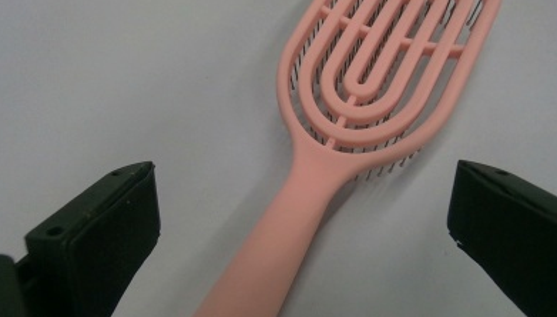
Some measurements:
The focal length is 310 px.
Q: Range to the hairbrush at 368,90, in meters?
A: 0.129 meters.
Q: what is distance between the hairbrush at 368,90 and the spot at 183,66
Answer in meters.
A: 0.107 meters.
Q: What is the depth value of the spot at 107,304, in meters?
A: 0.067 meters.
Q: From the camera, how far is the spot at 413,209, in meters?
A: 0.142 meters.
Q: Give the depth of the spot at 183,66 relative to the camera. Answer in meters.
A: 0.177 meters.
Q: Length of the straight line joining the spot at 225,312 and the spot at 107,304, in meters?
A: 0.048 meters.
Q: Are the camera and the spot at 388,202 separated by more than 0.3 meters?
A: No.
